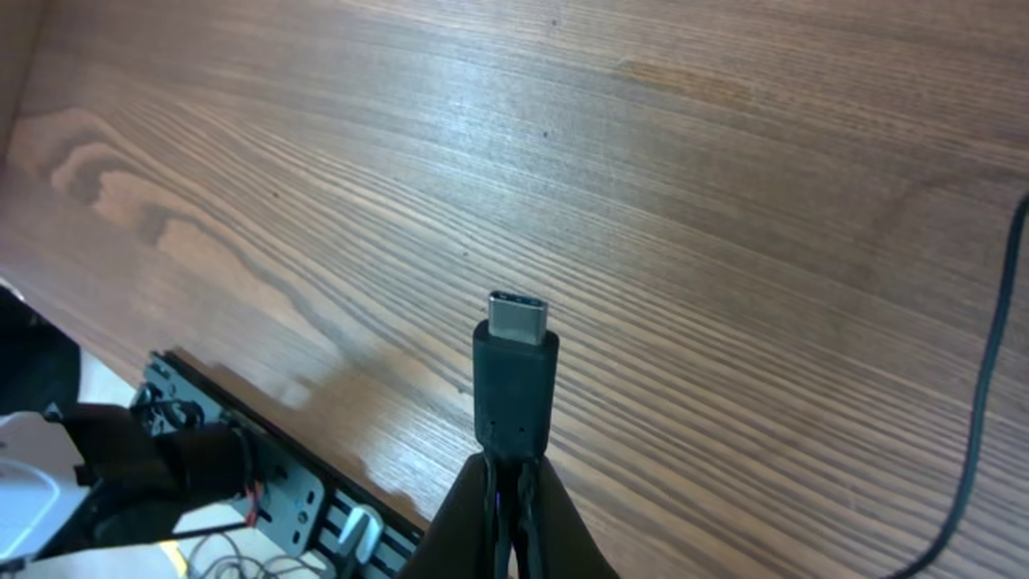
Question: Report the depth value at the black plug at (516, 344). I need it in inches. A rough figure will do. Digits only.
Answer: 3

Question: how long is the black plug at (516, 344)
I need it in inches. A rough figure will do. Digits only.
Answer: 1

